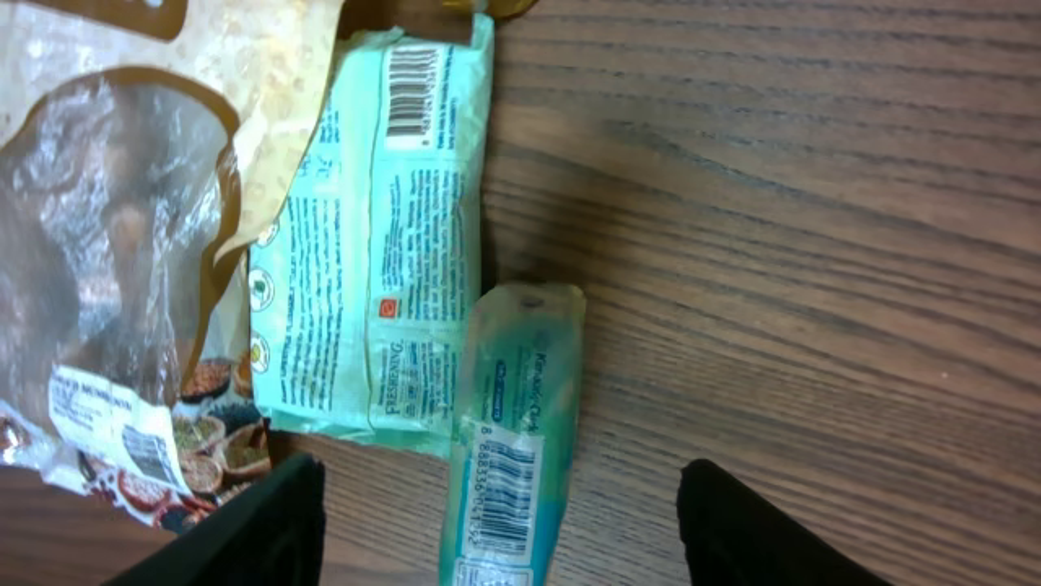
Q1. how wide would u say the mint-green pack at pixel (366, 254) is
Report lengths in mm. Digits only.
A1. 62

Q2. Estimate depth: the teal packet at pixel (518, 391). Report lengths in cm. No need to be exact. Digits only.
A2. 12

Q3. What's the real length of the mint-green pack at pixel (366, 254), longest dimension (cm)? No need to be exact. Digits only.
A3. 12

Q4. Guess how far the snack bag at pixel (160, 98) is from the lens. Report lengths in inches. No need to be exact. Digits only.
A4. 6

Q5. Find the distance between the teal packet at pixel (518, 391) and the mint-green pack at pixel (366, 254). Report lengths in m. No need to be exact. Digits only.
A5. 0.06

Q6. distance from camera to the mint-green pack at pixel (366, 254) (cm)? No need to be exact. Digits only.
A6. 15

